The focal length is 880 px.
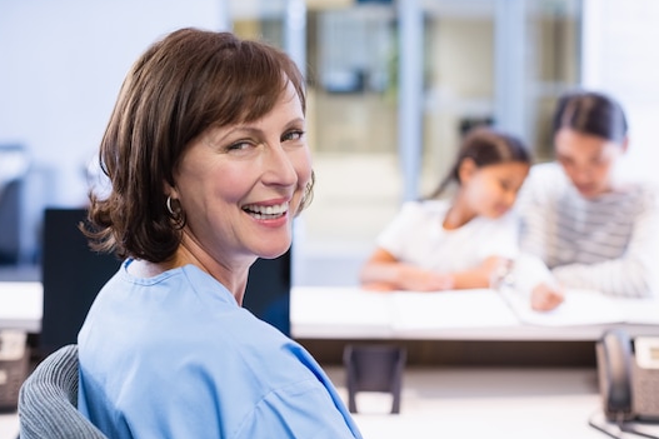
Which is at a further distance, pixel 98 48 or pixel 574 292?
pixel 98 48

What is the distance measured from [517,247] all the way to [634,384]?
3.16 ft

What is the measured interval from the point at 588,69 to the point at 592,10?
42 cm

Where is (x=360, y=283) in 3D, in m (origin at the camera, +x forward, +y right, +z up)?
(2.80, 0.10, -0.20)

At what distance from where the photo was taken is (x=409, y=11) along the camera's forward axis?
256 inches

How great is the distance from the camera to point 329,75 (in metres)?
7.38

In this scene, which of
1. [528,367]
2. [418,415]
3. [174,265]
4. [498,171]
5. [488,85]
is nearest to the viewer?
[174,265]

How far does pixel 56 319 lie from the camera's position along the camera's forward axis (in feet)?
5.81

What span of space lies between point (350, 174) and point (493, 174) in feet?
16.8

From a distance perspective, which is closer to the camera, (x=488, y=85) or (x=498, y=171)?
(x=498, y=171)

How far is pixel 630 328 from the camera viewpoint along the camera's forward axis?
190cm

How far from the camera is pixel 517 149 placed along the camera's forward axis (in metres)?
2.75

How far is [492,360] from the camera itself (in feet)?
6.94

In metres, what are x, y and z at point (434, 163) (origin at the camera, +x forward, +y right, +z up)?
(6.96, 0.83, 0.45)

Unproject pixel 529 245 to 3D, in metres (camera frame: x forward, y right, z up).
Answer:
(2.68, 0.61, -0.08)

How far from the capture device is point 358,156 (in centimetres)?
770

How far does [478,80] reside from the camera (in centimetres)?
680

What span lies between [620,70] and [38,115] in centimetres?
450

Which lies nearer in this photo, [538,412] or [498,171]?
[538,412]

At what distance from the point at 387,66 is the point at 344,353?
517 centimetres

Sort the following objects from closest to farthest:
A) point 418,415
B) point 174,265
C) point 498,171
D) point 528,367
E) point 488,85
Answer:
point 174,265 → point 418,415 → point 528,367 → point 498,171 → point 488,85

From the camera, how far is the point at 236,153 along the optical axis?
1010 millimetres

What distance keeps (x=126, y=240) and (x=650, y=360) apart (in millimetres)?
1201
